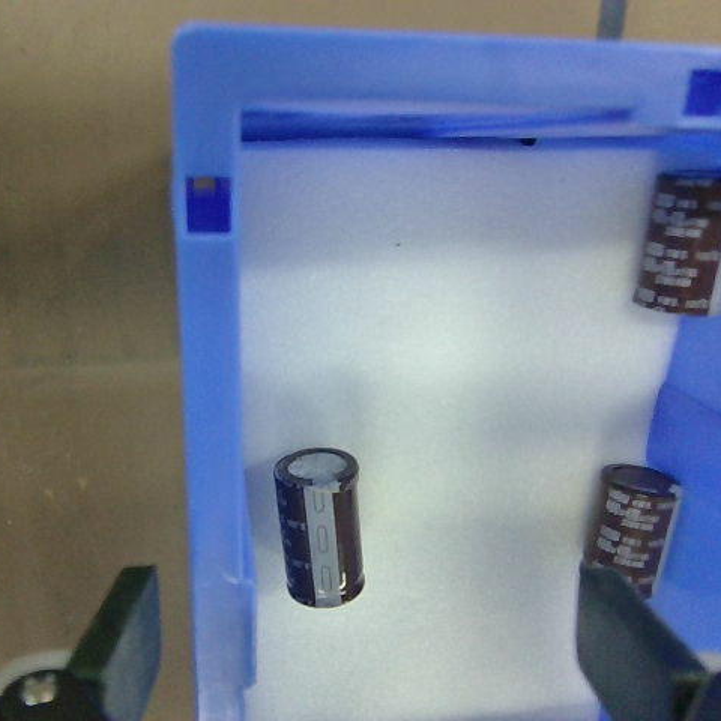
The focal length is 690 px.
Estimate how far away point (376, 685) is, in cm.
31.5
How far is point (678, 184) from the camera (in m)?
0.250
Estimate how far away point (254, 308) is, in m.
0.256
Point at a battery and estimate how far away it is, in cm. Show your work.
Location: (316, 479)
Endpoints: (314, 448), (323, 607)
Apparent size = √((323 − 314)² + (607 − 448)²) = 159 px
Real size ≈ 5.9 cm
Distance from the camera = focal length × real size / apparent size = 690 × 5.9 / 159 = 25.6 cm
